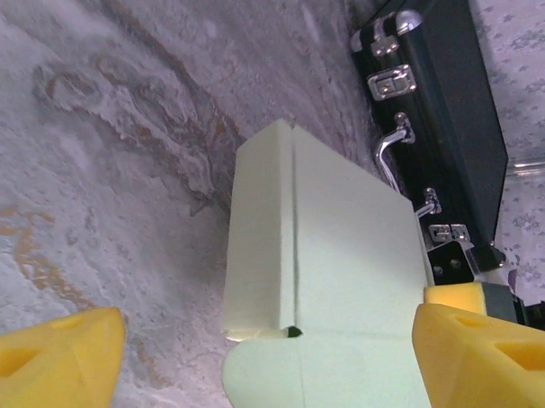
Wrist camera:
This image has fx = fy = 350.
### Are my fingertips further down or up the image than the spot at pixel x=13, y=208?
Down.

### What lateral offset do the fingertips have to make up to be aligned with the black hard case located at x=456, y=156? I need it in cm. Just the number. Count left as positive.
-19.0

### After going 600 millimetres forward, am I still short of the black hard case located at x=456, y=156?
No.

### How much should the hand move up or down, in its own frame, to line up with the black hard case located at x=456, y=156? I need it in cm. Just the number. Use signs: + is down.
4.7

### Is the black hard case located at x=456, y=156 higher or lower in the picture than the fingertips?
Higher.

